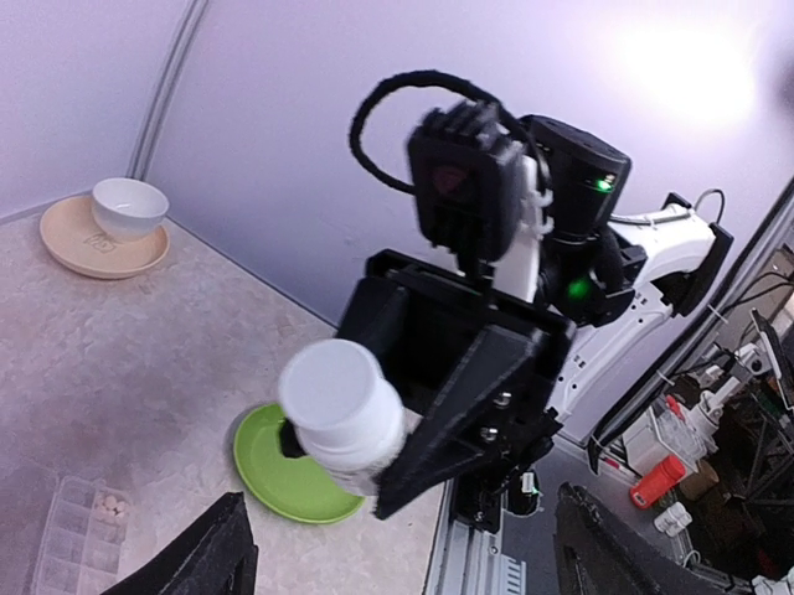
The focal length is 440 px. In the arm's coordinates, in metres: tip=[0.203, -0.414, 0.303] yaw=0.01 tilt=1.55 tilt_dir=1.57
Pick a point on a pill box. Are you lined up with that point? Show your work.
Pill box: pixel (56, 546)
Spot straight below the gripper: below the image
Offset right in the image: about -0.144 m
Offset up in the image: about 0.054 m
Image right, in the arm's axes = (cos(yaw), sin(yaw)) = (cos(0.01), sin(0.01)) = (1.000, 0.010)
Image up, in the arm's axes = (-sin(yaw), cos(yaw)) = (-0.010, 1.000)
Move = offset right * image right + offset up * image up = -0.144 * (1.000, 0.010) + 0.054 * (-0.010, 1.000) = (-0.145, 0.053) m
New position = tip + move = (0.203, -0.414) + (-0.145, 0.053) = (0.058, -0.361) m
Length of the move = sqrt((-0.145)^2 + 0.053^2) = 0.154 m
Lined up (within 0.02 m)? 0.154 >= 0.02, so no
